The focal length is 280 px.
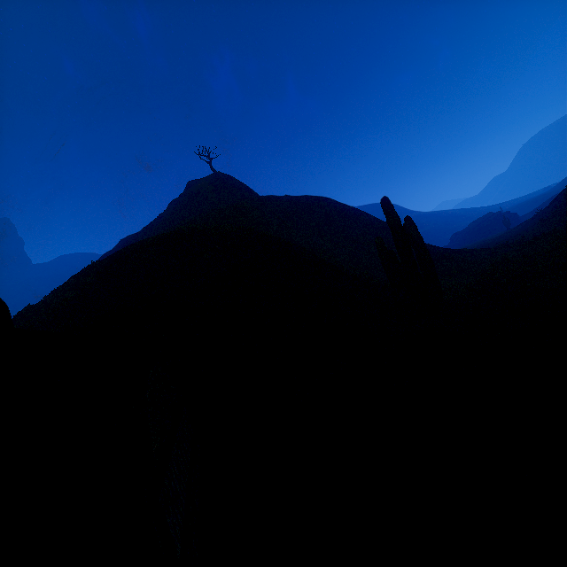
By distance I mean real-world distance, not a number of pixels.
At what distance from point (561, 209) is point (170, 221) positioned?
38590 mm

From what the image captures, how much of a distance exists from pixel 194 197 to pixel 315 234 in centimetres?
1683

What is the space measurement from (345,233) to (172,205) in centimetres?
2426

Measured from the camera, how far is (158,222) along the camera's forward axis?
35.7 meters

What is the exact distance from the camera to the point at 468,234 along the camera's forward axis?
227ft

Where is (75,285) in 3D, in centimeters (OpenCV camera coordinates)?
(-826, 9, 1127)

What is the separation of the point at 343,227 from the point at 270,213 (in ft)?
25.7

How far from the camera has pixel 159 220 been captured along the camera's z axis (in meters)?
36.2

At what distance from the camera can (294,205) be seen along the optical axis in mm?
27781

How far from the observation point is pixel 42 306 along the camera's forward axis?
46.2ft

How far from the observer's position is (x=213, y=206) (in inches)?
1155

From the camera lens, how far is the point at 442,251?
24109 mm

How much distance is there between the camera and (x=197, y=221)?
20.3 metres

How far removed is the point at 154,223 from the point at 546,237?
122ft

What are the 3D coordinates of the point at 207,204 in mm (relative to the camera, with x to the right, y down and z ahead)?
(-8103, -8482, 30328)

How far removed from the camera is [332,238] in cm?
2619

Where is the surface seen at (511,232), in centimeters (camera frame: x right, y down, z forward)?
(3101, -692, 3853)
